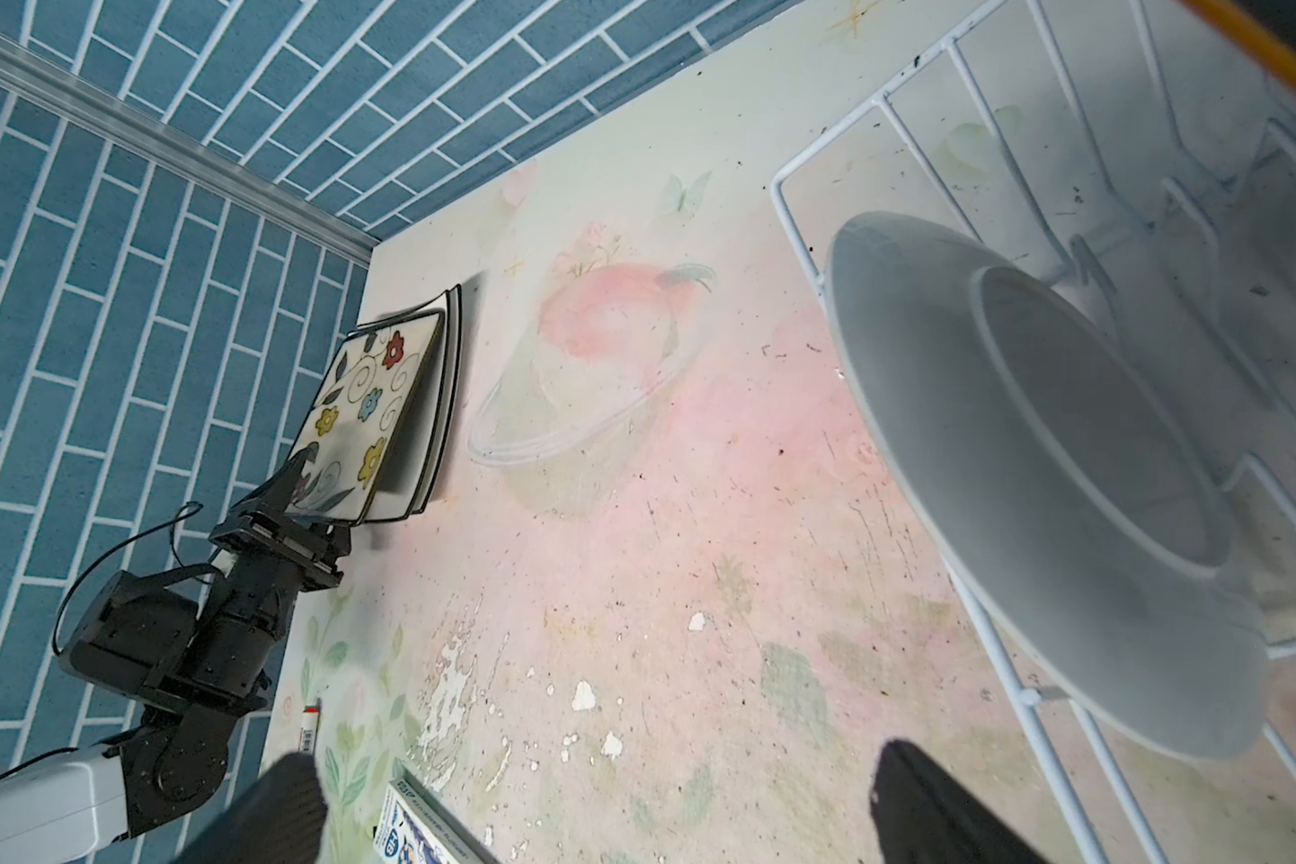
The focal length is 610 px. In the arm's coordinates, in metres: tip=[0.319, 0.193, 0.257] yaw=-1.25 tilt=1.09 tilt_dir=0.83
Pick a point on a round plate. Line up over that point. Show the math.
Round plate: pixel (1043, 463)
Spot straight below the gripper: (976, 740)
Error right in the image ≈ 0.061 m
Error up in the image ≈ 0.064 m
Image right, in the arm's axes = (cos(yaw), sin(yaw)) = (cos(-1.25), sin(-1.25)) = (0.315, -0.949)
Image up, in the arm's axes = (-sin(yaw), cos(yaw)) = (0.949, 0.315)
Move = error right · image right + error up · image up = 0.061 · (0.315, -0.949) + 0.064 · (0.949, 0.315) = (0.080, -0.038) m
Goal = tip + move = (0.319, 0.193) + (0.080, -0.038) = (0.399, 0.155) m
Length of the move = √(0.080² + (-0.038)²) = 0.089 m
Lined up to begin with (within 0.02 m)? 0.089 ≥ 0.02, so no
